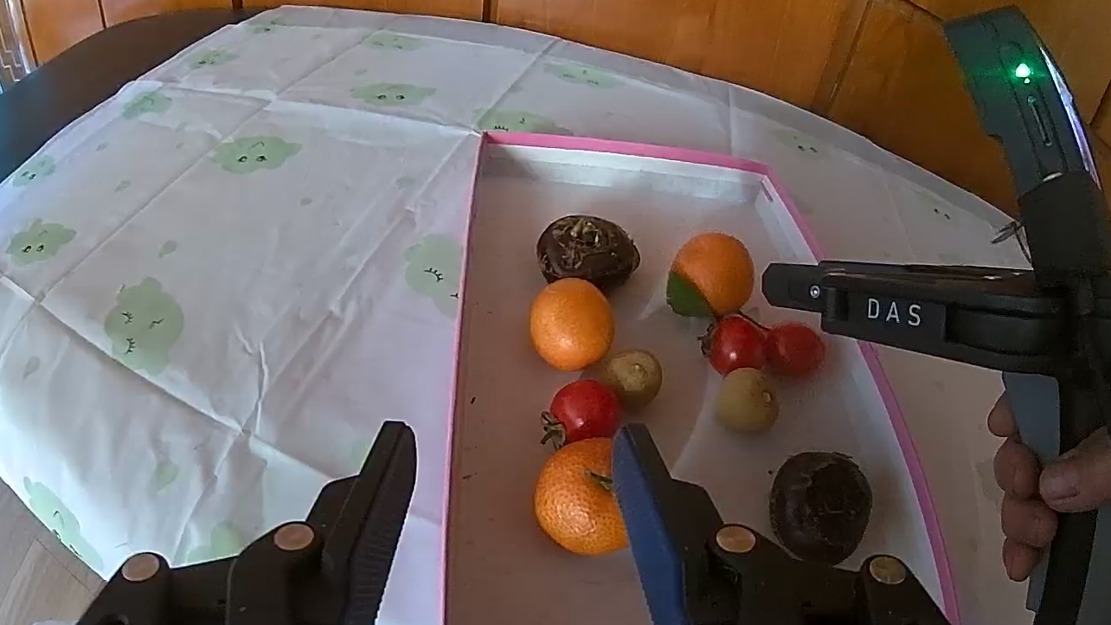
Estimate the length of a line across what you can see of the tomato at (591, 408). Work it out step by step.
Actual size ≈ 2.8 cm
Endpoints: (543, 418), (618, 403)
Apparent size = √((618 − 543)² + (418 − 403)²) = 76 px
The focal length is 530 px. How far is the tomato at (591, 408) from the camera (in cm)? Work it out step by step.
Depth = focal length × actual size ÷ apparent size = 530 × 2.8 ÷ 76 = 19.5 cm
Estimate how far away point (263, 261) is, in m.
0.258
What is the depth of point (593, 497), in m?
0.152
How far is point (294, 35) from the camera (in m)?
0.490
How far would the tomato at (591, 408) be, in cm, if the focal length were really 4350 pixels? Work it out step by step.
Depth = focal length × actual size ÷ apparent size = 4350 × 2.8 ÷ 76 = 160.3 cm
